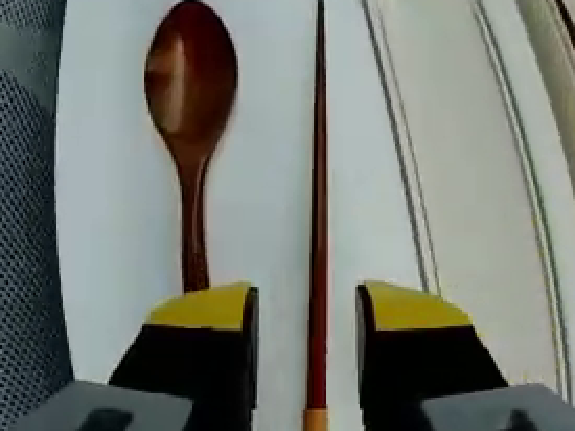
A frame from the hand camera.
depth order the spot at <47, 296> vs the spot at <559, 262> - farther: spot at <47, 296>
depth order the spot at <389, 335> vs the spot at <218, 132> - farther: spot at <218, 132>
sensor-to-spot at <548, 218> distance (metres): 0.163
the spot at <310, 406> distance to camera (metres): 0.159
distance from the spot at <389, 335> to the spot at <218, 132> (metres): 0.111
